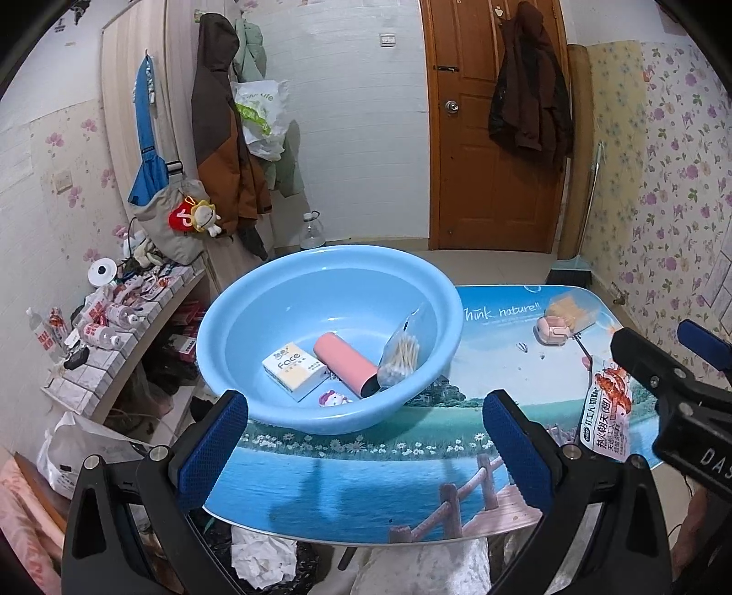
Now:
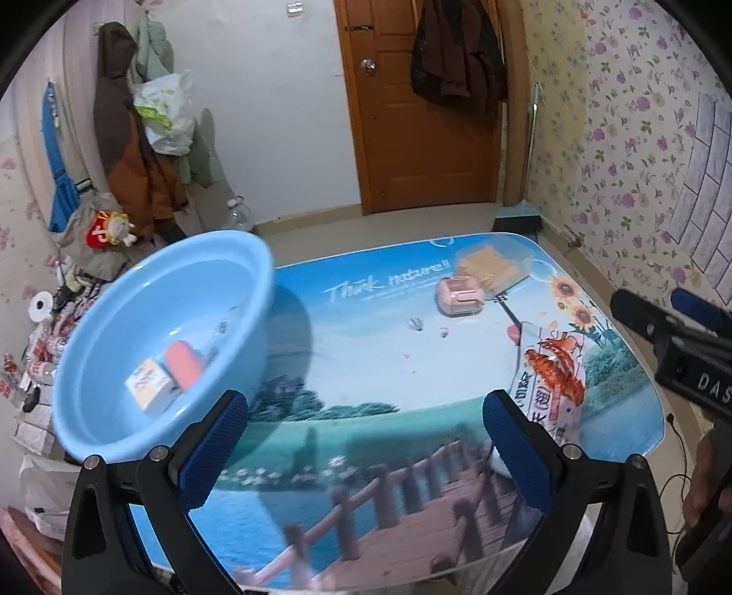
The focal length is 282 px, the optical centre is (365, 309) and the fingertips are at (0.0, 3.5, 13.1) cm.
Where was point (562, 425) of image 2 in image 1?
[618, 423]
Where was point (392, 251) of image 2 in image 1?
[495, 289]
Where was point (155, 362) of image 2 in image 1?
[299, 347]
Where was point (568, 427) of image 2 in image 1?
[622, 425]
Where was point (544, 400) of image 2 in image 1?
[607, 407]
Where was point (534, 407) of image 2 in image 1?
[601, 410]
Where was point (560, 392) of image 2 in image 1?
[617, 403]
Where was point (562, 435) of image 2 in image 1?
[618, 429]
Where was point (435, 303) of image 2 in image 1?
[534, 334]
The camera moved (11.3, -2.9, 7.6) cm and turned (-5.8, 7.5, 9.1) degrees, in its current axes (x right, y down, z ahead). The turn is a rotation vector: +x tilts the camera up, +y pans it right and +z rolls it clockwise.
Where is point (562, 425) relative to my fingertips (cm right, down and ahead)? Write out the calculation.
Match in image 1: (618, 423)
Lens distortion: too large to triangulate
Depth by eye ≈ 16.0 cm
Right of the camera ≈ 14.8 cm
Down from the camera ≈ 8.7 cm
From the fingertips = (right, down, depth) - fingertips = (14.8, 8.7, 16.0) - (0.0, 3.5, 13.1) = (14.8, 5.2, 2.9) cm
If I closed now, would that point be between the fingertips? no
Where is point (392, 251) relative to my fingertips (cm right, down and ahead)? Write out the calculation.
Match in image 1: (495, 289)
Lens distortion: too large to triangulate
Depth by eye ≈ 36.7 cm
Right of the camera ≈ 3.6 cm
Down from the camera ≈ -7.8 cm
From the fingertips = (right, down, depth) - fingertips = (3.6, -7.8, 36.7) - (0.0, 3.5, 13.1) = (3.6, -11.3, 23.6) cm
If I closed now, would that point be between the fingertips? no
